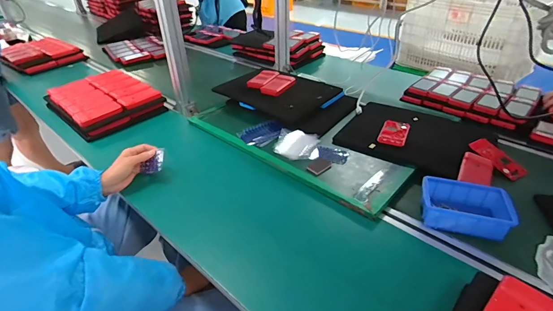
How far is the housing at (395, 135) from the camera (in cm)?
81.5
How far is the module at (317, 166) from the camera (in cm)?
73.4
